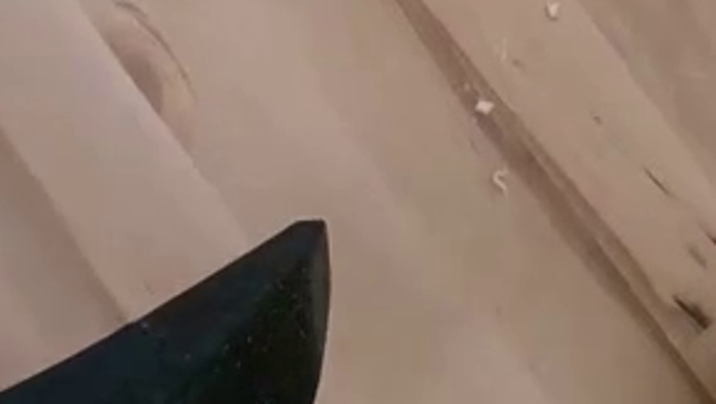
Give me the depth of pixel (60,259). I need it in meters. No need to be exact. 0.27 meters.
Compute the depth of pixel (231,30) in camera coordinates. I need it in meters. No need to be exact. 0.27 meters.
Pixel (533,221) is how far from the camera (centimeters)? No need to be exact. 27 centimeters.
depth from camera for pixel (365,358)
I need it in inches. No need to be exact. 11 inches.
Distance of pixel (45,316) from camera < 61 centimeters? Yes.
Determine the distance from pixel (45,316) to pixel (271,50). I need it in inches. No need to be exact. 4 inches.
